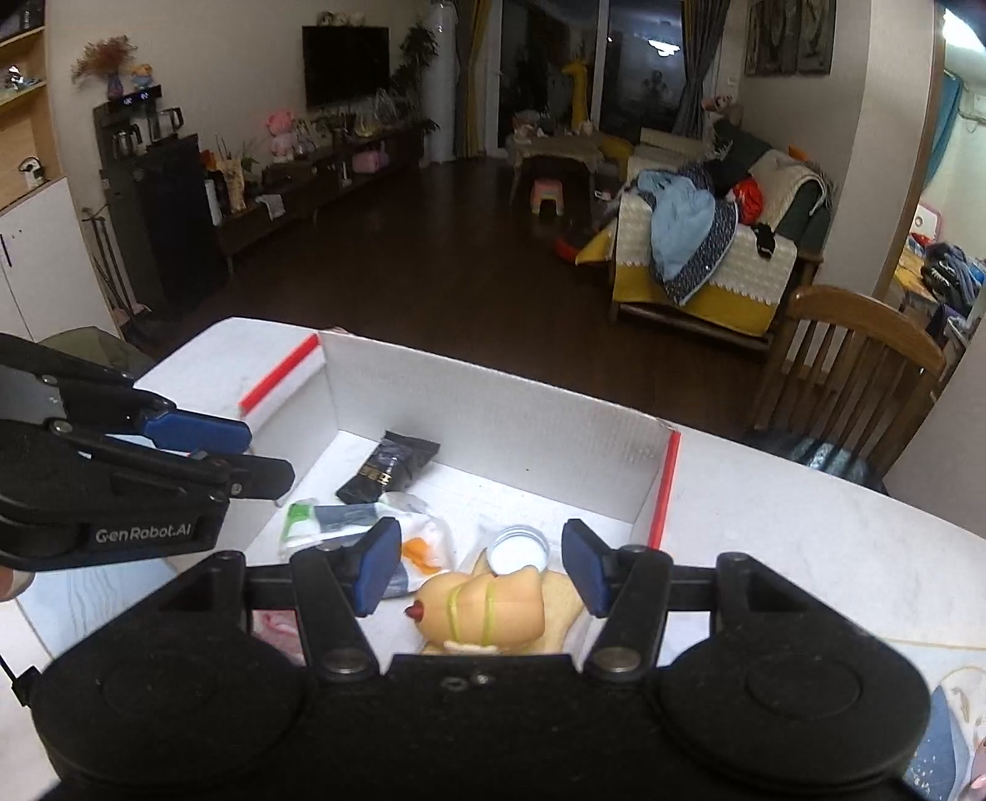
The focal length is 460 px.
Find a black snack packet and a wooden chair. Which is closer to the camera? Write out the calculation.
Black snack packet: at (384, 466), depth: about 34.9 cm
Wooden chair: at (844, 382), depth: about 80.7 cm
Comparison: 34.9 < 80.7
Closer: black snack packet
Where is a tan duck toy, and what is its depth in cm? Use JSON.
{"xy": [486, 606], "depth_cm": 22.8}
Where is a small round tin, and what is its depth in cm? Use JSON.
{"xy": [518, 549], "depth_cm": 29.3}
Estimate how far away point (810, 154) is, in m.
1.44
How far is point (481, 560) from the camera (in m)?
0.30
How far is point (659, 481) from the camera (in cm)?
25.4
